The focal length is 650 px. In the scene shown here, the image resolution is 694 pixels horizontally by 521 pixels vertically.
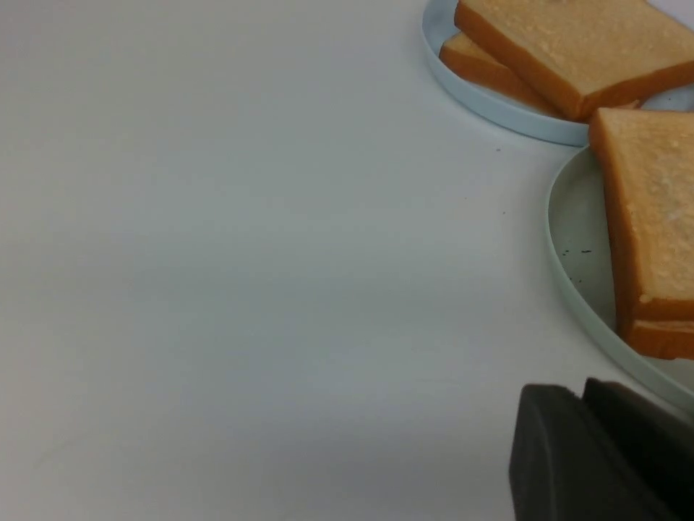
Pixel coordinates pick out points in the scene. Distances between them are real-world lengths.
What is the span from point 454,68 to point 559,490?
348mm

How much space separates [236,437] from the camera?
9.12 inches

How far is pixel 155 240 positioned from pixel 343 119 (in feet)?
0.445

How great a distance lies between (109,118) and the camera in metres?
0.354

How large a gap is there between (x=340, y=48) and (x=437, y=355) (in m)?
0.242

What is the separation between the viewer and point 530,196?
1.114ft

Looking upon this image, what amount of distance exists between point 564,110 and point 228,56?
202mm

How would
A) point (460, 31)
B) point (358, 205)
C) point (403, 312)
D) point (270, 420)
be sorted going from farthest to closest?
1. point (460, 31)
2. point (358, 205)
3. point (403, 312)
4. point (270, 420)

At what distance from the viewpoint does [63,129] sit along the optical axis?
1.127 ft

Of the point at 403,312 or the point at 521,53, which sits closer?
the point at 403,312

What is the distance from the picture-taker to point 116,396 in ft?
0.781

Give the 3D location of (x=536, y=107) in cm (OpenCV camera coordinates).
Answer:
(10.8, -8.7, 37.9)

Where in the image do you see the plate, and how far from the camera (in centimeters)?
(569, 239), 31.4 centimeters

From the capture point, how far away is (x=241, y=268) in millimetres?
288

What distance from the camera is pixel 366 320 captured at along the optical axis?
0.273 m

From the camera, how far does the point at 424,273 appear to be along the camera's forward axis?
29.6 cm

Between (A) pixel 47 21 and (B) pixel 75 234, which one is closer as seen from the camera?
(B) pixel 75 234

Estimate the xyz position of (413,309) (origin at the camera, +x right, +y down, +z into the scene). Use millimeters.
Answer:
(29, 21, 280)
